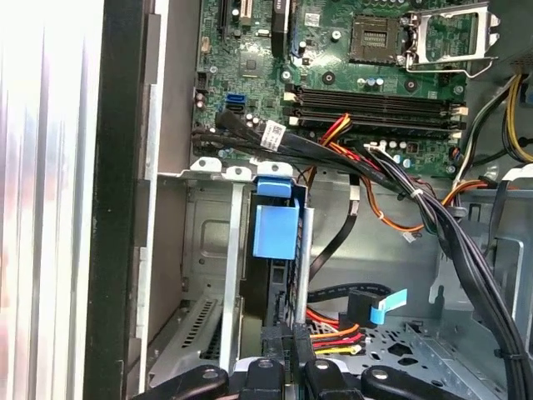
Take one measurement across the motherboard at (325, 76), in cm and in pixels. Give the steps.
Physical span ≈ 24.2 cm
Edge pixels: (197, 64), (464, 90)
Apparent span = √((464 - 197)² + (90 - 64)²) = 268 px
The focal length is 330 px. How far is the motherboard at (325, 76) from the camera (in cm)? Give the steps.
Depth = focal length × physical span / apparent span = 330 × 24.2 / 268 = 29.8 cm
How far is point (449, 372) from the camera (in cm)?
23.3
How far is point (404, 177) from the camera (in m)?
0.241
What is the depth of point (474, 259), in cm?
21.7
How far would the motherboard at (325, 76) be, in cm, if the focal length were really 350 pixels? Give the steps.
Depth = focal length × physical span / apparent span = 350 × 24.2 / 268 = 31.6 cm
